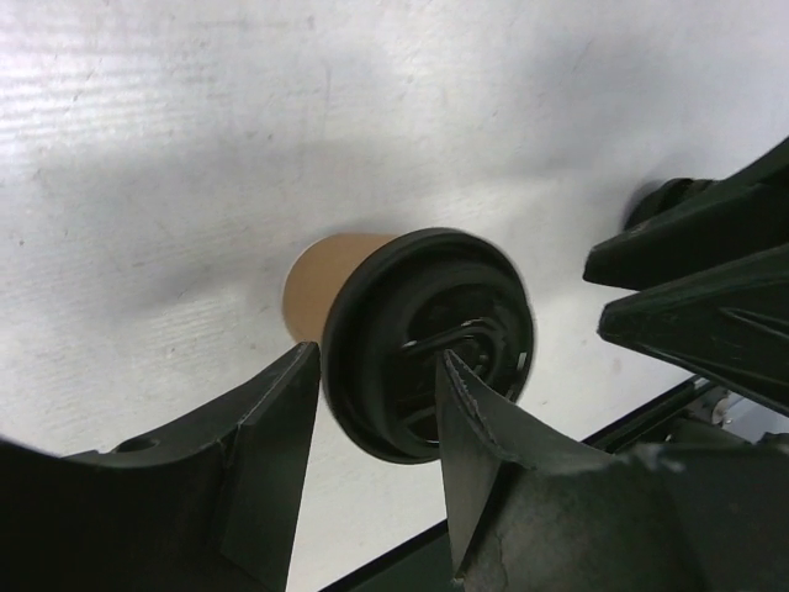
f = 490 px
How much approach distance remains between the fingertips and the lidded cup at (427, 339), in centimeters? No need to be exact. Spell it out. -> One centimetre
Follow the gripper's pointing line: does it get within 3.3 centimetres of the lidded cup at (427, 339)? True or false? -> True
